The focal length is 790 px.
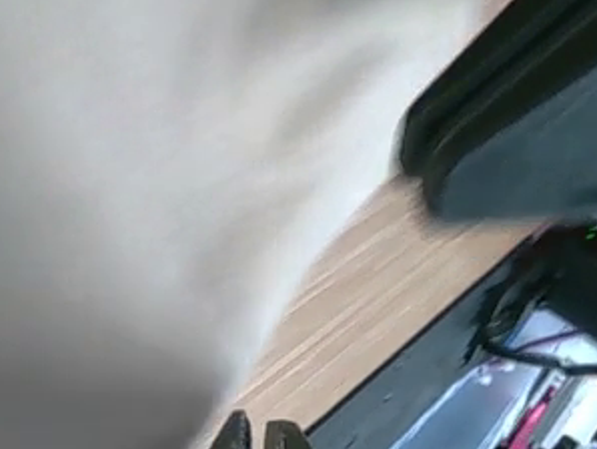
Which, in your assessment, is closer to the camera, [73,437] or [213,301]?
[73,437]

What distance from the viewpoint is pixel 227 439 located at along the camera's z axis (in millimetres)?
121

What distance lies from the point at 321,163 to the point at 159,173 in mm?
63

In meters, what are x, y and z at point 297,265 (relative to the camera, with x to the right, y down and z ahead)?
(0.000, 0.012, 0.230)

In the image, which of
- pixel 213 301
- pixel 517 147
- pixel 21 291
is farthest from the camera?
pixel 213 301

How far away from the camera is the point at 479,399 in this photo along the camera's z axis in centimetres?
61.6

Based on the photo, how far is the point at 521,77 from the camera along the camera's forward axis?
0.107 m

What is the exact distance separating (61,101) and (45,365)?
0.059 m

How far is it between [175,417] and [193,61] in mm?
112

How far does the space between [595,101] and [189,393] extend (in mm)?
149

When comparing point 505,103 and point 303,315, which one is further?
point 303,315

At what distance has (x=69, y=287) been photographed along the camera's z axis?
0.149 metres

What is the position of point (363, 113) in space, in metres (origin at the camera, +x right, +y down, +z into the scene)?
(0.017, -0.028, 0.211)

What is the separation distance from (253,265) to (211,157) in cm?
4.9

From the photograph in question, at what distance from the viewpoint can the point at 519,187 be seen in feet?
0.348

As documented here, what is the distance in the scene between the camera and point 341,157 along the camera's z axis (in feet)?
0.705

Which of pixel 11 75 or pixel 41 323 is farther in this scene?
pixel 41 323

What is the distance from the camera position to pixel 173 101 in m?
0.146

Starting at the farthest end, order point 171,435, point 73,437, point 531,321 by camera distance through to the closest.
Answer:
1. point 531,321
2. point 171,435
3. point 73,437

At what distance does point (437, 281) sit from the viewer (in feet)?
1.197

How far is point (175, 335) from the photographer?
0.193 meters

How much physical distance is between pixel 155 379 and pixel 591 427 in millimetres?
1434

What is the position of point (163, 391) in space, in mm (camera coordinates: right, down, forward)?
(-36, 44, 203)
